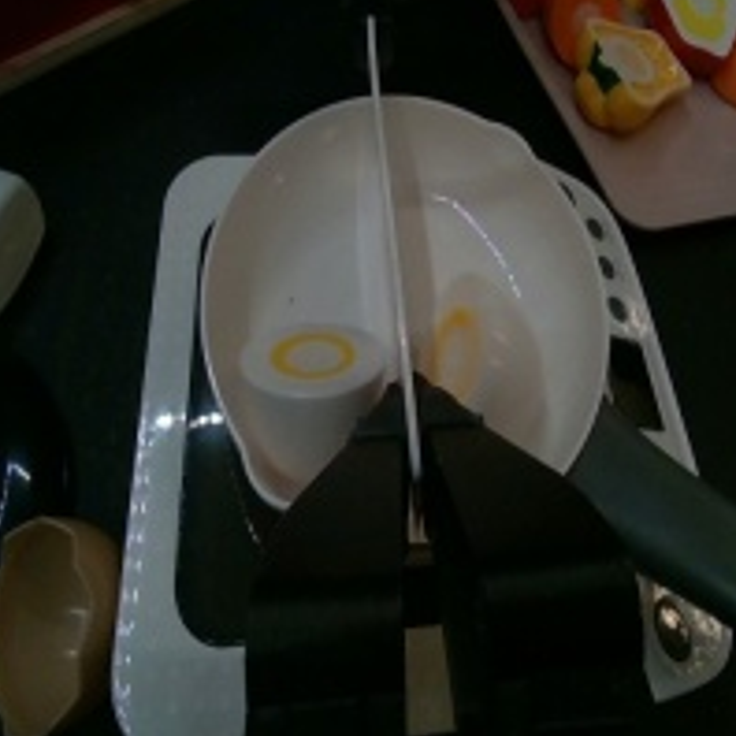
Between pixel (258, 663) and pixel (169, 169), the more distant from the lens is pixel (169, 169).
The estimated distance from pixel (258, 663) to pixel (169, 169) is 218 mm.
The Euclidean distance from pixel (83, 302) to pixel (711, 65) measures 322 mm.
